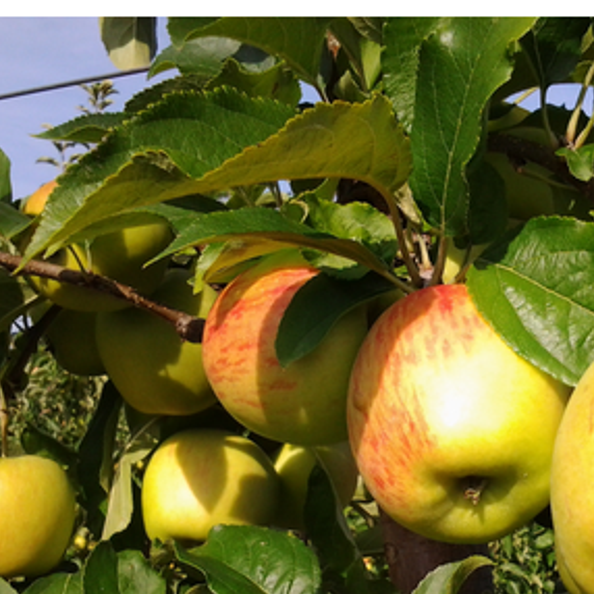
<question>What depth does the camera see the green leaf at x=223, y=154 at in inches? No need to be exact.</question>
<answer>Maybe 15 in.</answer>
